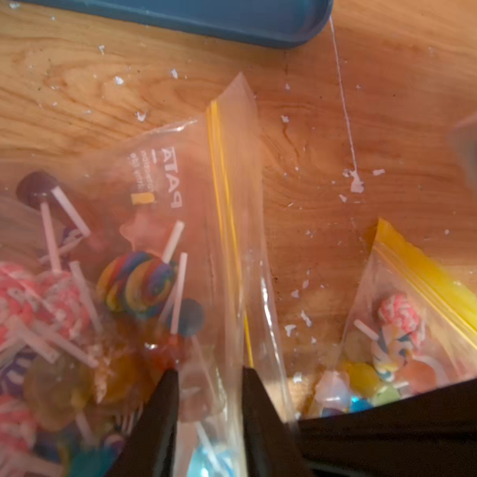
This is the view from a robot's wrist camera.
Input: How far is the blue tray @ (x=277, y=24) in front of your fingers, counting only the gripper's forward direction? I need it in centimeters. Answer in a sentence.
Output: In the pointing direction, the distance still to close between the jaws and the blue tray @ (x=277, y=24) is 12.3 cm.
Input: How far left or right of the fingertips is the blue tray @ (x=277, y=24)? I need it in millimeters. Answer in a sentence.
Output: The lateral move that lines the hand up with the blue tray @ (x=277, y=24) is 40 mm right.
